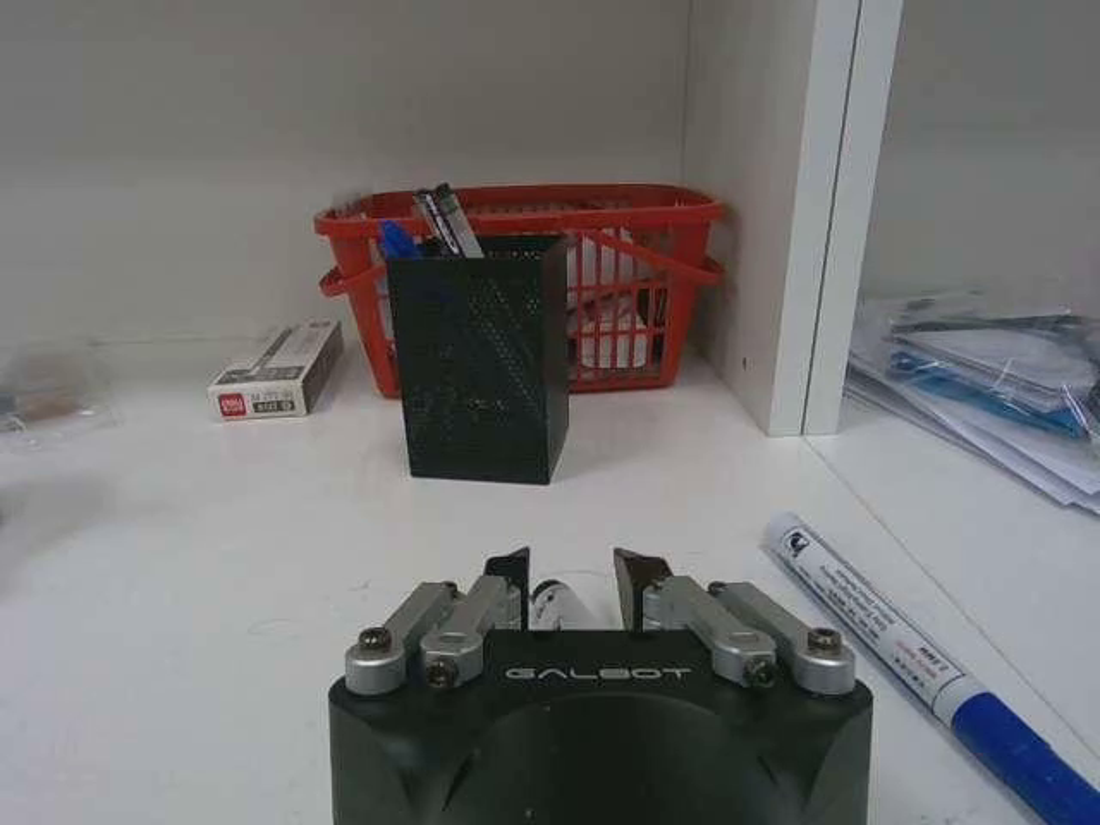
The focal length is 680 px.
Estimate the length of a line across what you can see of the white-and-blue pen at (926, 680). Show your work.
True span ≈ 1.5 cm
Edge pixels: (914, 694), (950, 656)
Span in the image = √((950 - 914)² + (694 - 656)²) = 52 px
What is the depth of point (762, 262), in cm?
36.9
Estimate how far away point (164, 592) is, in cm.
26.0
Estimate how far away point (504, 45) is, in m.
0.50
